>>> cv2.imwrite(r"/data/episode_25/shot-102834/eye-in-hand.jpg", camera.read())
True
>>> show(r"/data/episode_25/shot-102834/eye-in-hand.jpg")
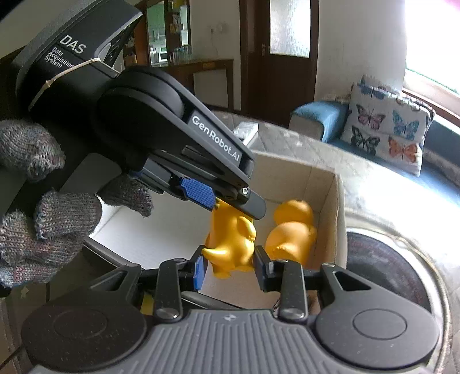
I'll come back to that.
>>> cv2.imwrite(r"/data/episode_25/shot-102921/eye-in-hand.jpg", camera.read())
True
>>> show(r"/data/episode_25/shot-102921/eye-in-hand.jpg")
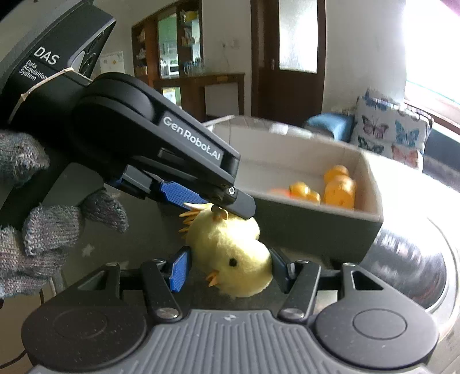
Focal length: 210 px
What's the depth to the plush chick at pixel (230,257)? 12.2 centimeters
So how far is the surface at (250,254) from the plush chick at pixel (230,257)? 1.2 centimeters
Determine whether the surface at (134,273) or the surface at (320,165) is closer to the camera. The surface at (134,273)
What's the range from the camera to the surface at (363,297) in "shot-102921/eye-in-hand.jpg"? 5.8 centimeters
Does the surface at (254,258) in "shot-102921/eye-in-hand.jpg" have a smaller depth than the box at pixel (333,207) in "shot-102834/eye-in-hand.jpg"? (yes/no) Yes
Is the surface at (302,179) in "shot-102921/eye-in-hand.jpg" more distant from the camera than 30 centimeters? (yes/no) Yes
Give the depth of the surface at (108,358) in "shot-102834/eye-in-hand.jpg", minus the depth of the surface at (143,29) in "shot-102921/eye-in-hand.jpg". -287.7 centimeters
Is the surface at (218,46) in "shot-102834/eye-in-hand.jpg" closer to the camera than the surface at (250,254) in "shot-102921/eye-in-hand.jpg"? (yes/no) No
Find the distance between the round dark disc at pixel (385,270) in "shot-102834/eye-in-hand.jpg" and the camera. 20.3 centimeters
